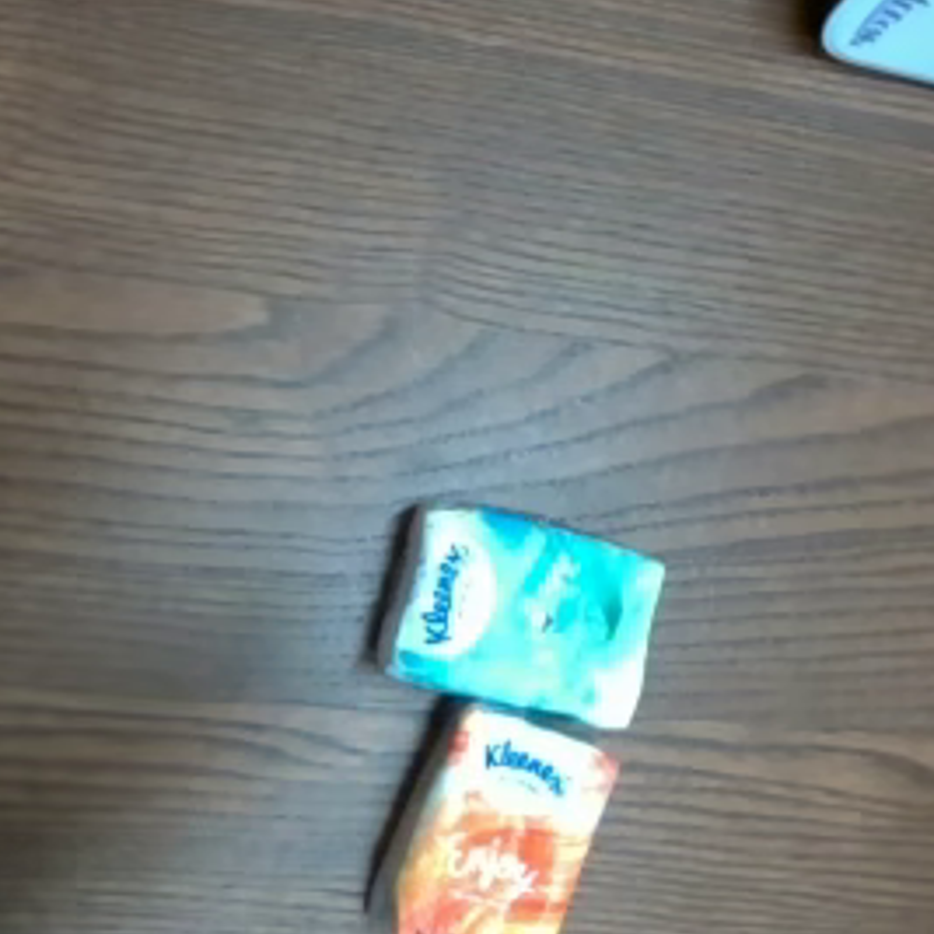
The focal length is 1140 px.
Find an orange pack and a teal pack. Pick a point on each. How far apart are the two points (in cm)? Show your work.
Orange pack: at (494, 844), depth ≈ 32.9 cm
Teal pack: at (519, 624), depth ≈ 32.7 cm
Offset in the image plane ≈ 6.4 cm
Depth offset = 32.9 - 32.7 = 0.2 cm
Distance = √(offset in the image plane² + depth offset²) = √(6.4² + 0.2²) = 6.4 cm
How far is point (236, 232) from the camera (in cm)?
33.9
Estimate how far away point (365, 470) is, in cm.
34.7
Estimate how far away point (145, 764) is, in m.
0.335
